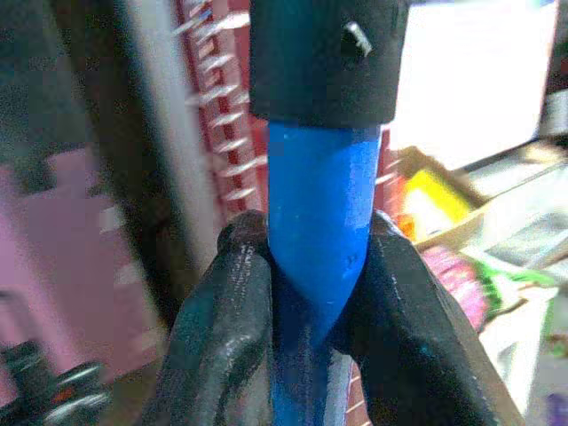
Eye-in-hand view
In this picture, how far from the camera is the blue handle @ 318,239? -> It's about 0.060 metres away.
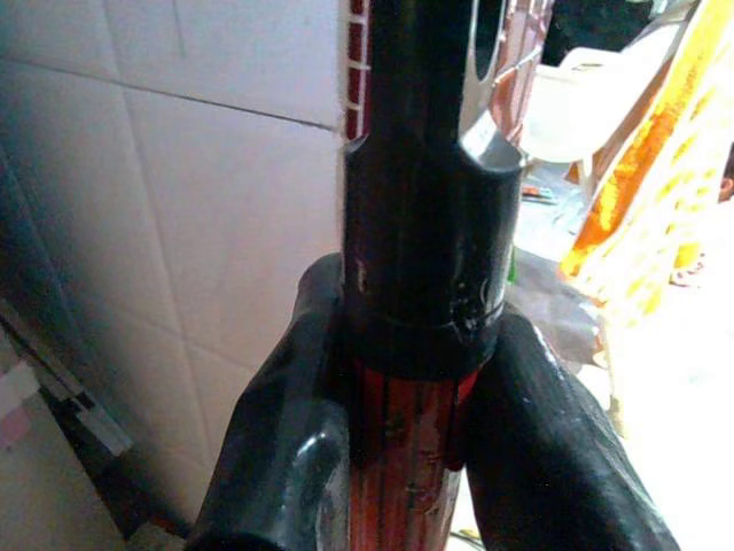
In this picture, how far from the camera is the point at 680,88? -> It's about 0.770 metres away.
